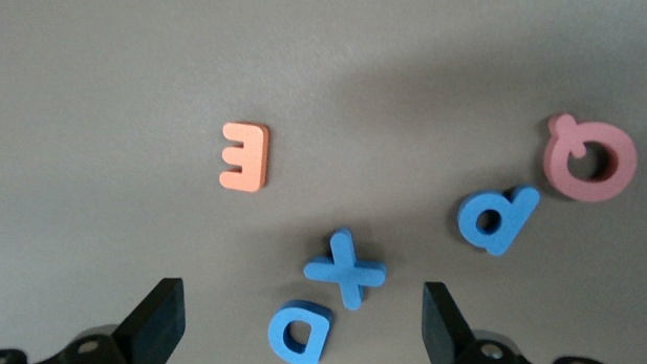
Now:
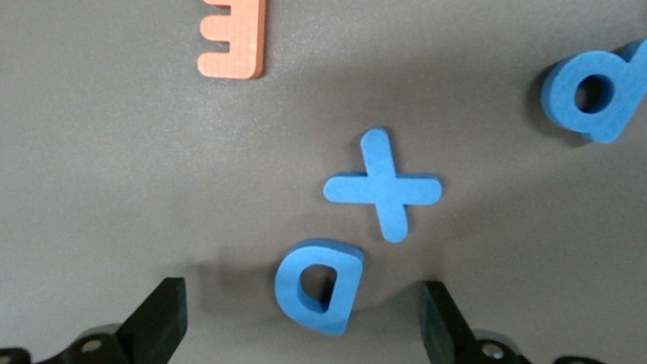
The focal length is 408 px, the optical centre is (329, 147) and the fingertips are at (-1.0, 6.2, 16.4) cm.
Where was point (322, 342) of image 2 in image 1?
out of view
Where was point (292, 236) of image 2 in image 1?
[280, 300]
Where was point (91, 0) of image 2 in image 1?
[144, 129]
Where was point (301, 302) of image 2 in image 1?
[286, 345]
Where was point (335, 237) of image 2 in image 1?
[311, 302]
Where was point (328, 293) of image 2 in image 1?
[305, 340]
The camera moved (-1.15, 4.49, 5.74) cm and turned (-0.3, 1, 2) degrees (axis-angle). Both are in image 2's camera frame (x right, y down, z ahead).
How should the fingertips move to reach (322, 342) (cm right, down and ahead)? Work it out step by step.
In image 1: out of view, so can't triangulate
Estimated depth ≈ 15.1 cm
Right of the camera = (x - centre x) × depth / focal length = (322 - 329) × 15.1 / 408 = -0.3 cm
Down from the camera = (y - centre y) × depth / focal length = (342 - 147) × 15.1 / 408 = 7.2 cm
From the fingertips = (right, down, depth) - fingertips = (-0.3, 7.2, 15.1) - (-1.0, 6.2, 16.4) = (0.7, 1.0, -1.3) cm
Between the fingers? yes
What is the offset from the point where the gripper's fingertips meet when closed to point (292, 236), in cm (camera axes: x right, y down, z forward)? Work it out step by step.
In image 1: (280, 300)
Lens distortion: small
With the camera's turn undone = (280, 300) rotated by (0.3, -1, -2) degrees = (278, 300)
Shift in y = 300 - 236 = 64 px
Pixels from centre = 300 - 147 = 153 px
Depth = (focal length × move down - pixels from centre × move ahead) / shift = (408 × 4.49 - 153 × 5.74) / 64 = (1831.92 - 878.22) / 64 = 953.7 / 64 = 14.9 cm
Right of the camera = (x - centre x) × depth / focal length = (292 - 329) × 14.9 / 408 = -1.4 cm
Down from the camera = (y - centre y) × depth / focal length = (236 - 147) × 14.9 / 408 = 3.3 cm
From the fingertips = (right, down, depth) - fingertips = (-1.4, 3.3, 14.9) - (-1.0, 6.2, 16.4) = (-0.4, -2.9, -1.5) cm
Between the fingers? no
